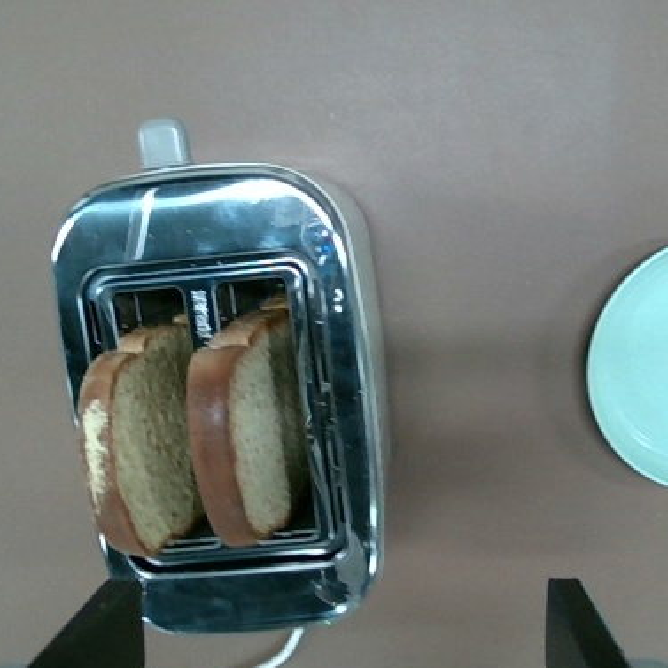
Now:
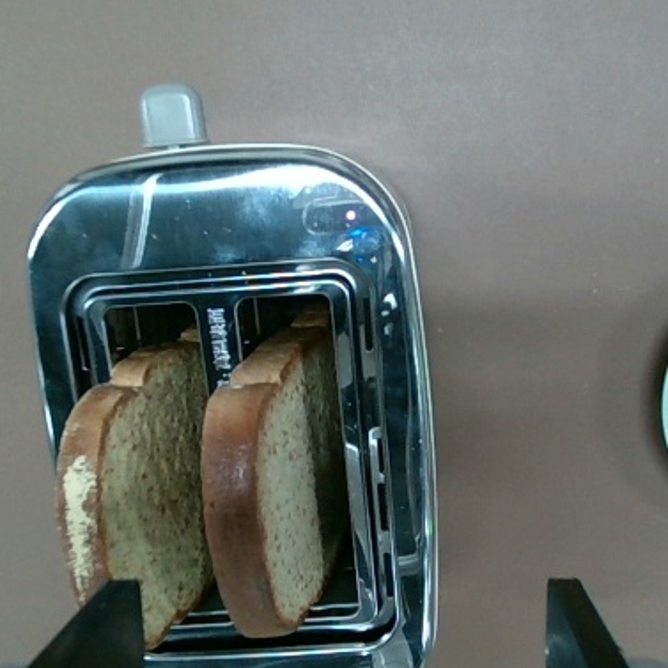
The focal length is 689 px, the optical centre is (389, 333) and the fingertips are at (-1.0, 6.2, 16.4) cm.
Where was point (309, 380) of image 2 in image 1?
[274, 348]
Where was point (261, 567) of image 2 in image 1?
[233, 483]
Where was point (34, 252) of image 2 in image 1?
[58, 250]
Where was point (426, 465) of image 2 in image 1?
[367, 413]
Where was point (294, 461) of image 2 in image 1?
[261, 409]
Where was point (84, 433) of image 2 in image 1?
[98, 383]
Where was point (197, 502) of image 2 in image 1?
[187, 449]
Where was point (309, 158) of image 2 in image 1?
[268, 173]
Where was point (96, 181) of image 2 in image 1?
[104, 195]
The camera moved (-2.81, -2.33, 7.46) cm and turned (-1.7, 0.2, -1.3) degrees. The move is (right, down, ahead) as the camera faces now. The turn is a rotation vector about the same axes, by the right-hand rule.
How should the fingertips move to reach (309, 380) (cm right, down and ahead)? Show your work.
Match in image 1: (274, 348)
Lens distortion: small
Without the rotation = (274, 348) rotated by (1.7, -0.2, 1.3) degrees = (271, 325)
Parallax in y = 325 - 380 = -55 px
Pixels from centre = 325 - 333 = -8 px
Depth = (focal length * move down - pixels from centre * move ahead) / parallax = (689 * (-2.33) - (-8) * 7.46) / (-55) = (-1605.37 - (-59.68)) / (-55) = -1545.69 / (-55) = 28.1 cm
Right of the camera = (x - centre x) * depth / focal length = (309 - 389) * 28.1 / 689 = -3.3 cm
Down from the camera = (y - centre y) * depth / focal length = (380 - 333) * 28.1 / 689 = 1.9 cm
From the fingertips = (right, down, depth) - fingertips = (-3.3, 1.9, 28.1) - (-1.0, 6.2, 16.4) = (-2.3, -4.3, 11.7) cm
Between the fingers? no
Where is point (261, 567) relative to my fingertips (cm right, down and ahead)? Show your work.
Match in image 1: (233, 483)
Lens distortion: small
Without the rotation = (233, 483) rotated by (1.7, -0.2, 1.3) degrees = (228, 458)
Parallax in y = 458 - 567 = -109 px
Pixels from centre = 458 - 333 = 125 px
Depth = (focal length * move down - pixels from centre * move ahead) / parallax = (689 * (-2.33) - 125 * 7.46) / (-109) = (-1605.37 - 932.5) / (-109) = -2537.87 / (-109) = 23.3 cm
Right of the camera = (x - centre x) * depth / focal length = (261 - 389) * 23.3 / 689 = -4.3 cm
Down from the camera = (y - centre y) * depth / focal length = (567 - 333) * 23.3 / 689 = 7.9 cm
From the fingertips = (right, down, depth) - fingertips = (-4.3, 7.9, 23.3) - (-1.0, 6.2, 16.4) = (-3.3, 1.7, 6.9) cm
Between the fingers? no
